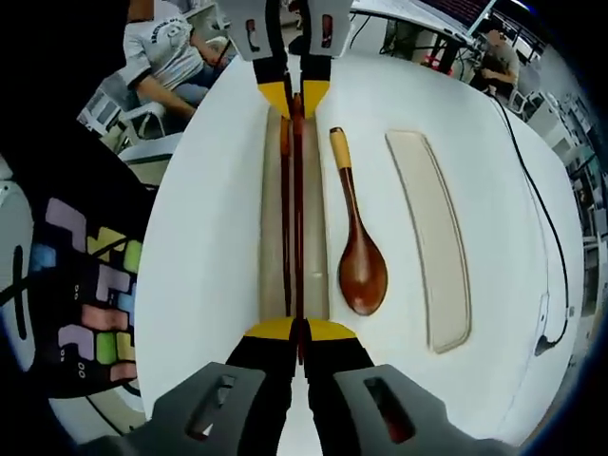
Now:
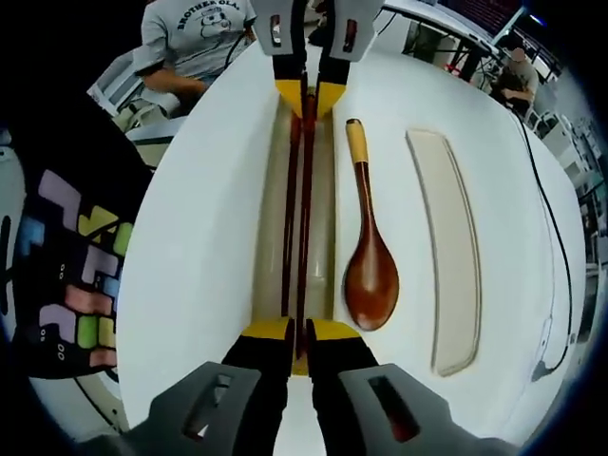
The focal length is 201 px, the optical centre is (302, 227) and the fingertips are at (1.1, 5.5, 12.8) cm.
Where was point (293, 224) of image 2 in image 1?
[288, 226]
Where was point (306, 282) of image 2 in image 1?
[304, 279]
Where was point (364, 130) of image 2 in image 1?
[346, 137]
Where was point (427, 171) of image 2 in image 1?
[408, 171]
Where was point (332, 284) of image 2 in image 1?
[327, 280]
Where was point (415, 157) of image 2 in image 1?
[395, 158]
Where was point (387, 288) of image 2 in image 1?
[377, 276]
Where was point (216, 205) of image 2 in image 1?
[218, 216]
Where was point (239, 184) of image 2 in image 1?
[238, 194]
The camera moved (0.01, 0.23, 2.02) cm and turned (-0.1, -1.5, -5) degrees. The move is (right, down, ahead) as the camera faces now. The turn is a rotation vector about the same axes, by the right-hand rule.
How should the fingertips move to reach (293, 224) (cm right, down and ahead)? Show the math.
Match in image 1: (288, 226)
Lens distortion: small
Corrected for the turn = (288, 226) rotated by (0.1, 1.5, 5) degrees = (293, 225)
Parallax in y = 225 - 224 = 1 px, too small to triangulate
Depth ≈ 14.5 cm
Right of the camera = (x - centre x) · depth / focal length = (293 - 302) · 14.5 / 201 = -0.6 cm
Down from the camera = (y - centre y) · depth / focal length = (224 - 227) · 14.5 / 201 = -0.2 cm
From the fingertips = (right, down, depth) - fingertips = (-0.6, -0.2, 14.5) - (1.1, 5.5, 12.8) = (-1.7, -5.7, 1.7) cm
Is that point where the fingertips would close? no
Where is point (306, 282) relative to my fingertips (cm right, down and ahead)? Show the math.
Match in image 1: (304, 279)
Lens distortion: small
Corrected for the turn = (304, 279) rotated by (0.1, 1.5, 5) degrees = (305, 279)
Parallax in y = 279 - 282 = -3 px, too small to triangulate
Depth ≈ 13.4 cm
Right of the camera = (x - centre x) · depth / focal length = (306 - 302) · 13.4 / 201 = 0.3 cm
Down from the camera = (y - centre y) · depth / focal length = (282 - 227) · 13.4 / 201 = 3.7 cm
From the fingertips = (right, down, depth) - fingertips = (0.3, 3.7, 13.4) - (1.1, 5.5, 12.8) = (-0.8, -1.8, 0.6) cm
Is that point where the fingertips would close? maybe
